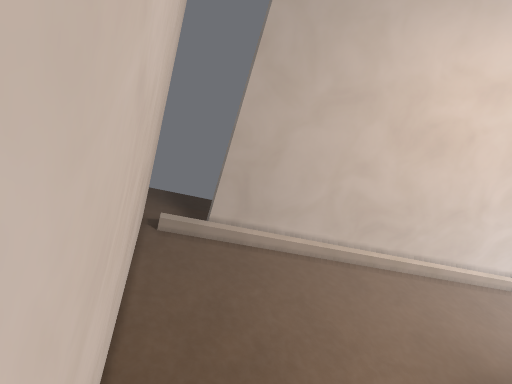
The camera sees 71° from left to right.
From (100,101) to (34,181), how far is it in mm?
119

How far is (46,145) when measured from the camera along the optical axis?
0.163 m

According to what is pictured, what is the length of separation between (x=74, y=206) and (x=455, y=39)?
2.323 meters

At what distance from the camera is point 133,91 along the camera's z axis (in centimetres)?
43.8

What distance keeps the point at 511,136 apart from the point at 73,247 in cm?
278.2

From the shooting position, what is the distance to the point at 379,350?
72.05 inches

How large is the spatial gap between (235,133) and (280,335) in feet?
3.616

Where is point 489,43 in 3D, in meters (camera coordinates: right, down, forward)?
(1.326, -0.843, 2.056)

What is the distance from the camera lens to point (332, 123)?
7.002 feet

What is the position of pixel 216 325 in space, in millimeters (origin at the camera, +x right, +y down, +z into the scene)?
(-180, 609, 1651)

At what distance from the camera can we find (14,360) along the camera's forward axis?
0.608 feet

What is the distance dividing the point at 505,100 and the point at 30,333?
2702mm

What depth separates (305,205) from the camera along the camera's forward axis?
236.3cm

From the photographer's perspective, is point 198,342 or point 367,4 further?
point 367,4

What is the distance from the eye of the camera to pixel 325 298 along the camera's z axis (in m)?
2.080

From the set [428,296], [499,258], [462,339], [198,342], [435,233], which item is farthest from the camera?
[499,258]

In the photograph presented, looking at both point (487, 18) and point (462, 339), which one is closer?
point (487, 18)

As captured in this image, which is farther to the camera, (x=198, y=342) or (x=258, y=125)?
(x=258, y=125)

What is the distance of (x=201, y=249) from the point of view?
2.141m

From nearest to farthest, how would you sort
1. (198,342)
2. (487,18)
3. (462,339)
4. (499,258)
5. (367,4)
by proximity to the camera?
(198,342) < (367,4) < (487,18) < (462,339) < (499,258)

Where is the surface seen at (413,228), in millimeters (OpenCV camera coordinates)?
(1123, 260, 2582)

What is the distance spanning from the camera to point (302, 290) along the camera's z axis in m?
2.082

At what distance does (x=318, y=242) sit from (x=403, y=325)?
71.1 centimetres
